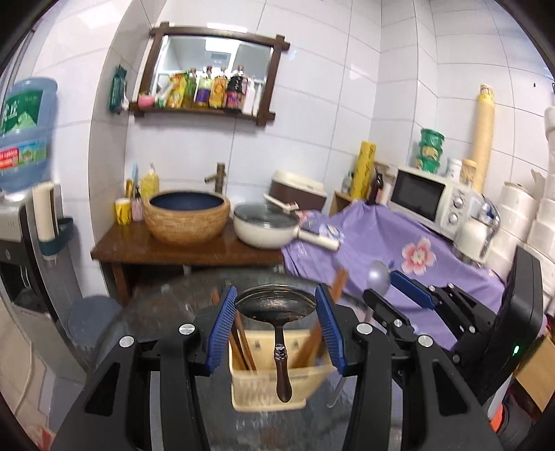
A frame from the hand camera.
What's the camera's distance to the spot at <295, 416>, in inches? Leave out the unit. 10.8
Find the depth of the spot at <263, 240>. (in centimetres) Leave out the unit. 82.7
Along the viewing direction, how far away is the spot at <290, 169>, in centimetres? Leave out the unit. 120.8
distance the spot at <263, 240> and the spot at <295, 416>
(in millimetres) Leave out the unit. 634
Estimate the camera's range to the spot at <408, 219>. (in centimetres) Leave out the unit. 89.7
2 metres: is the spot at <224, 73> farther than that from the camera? no
